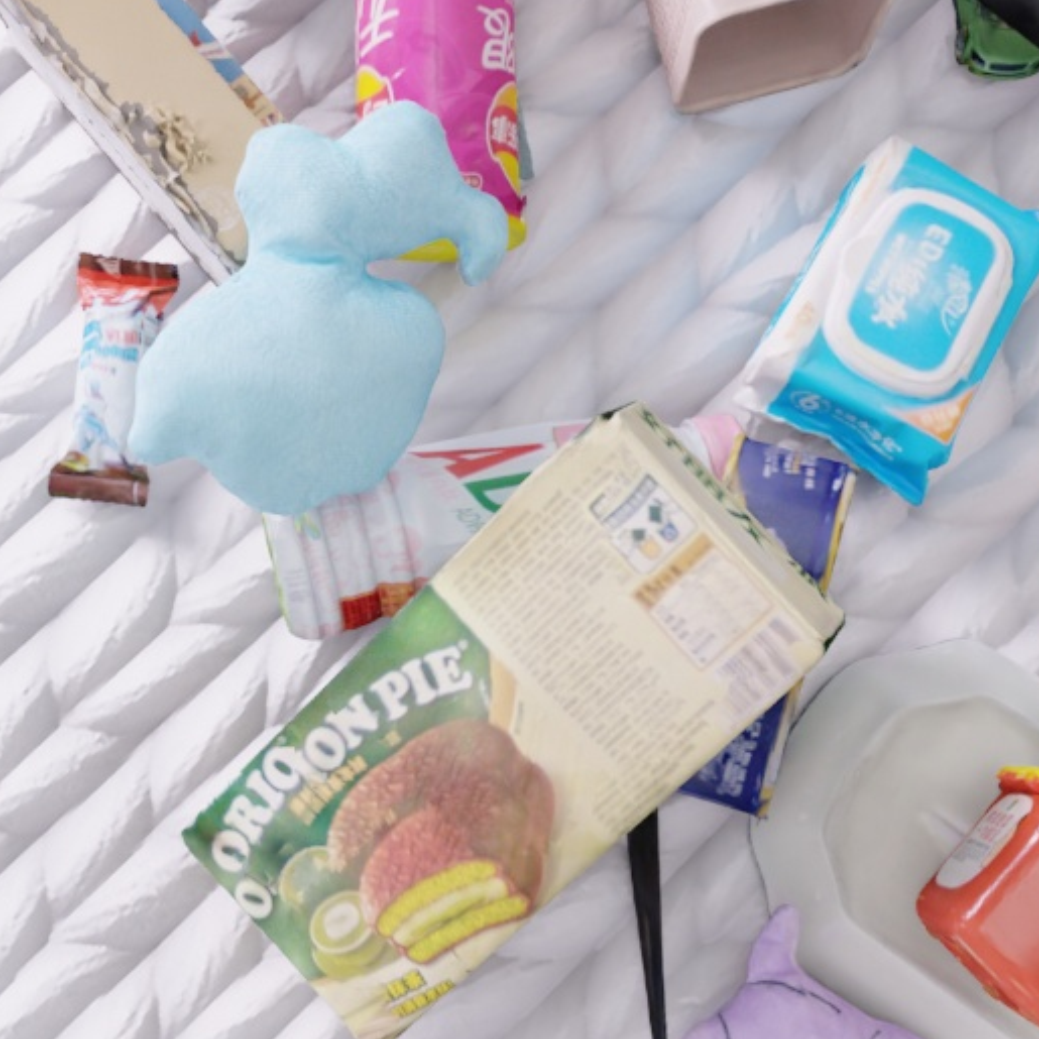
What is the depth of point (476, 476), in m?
0.714
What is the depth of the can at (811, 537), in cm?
72.1
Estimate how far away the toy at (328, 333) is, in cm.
69.7
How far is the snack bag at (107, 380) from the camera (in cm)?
76.7
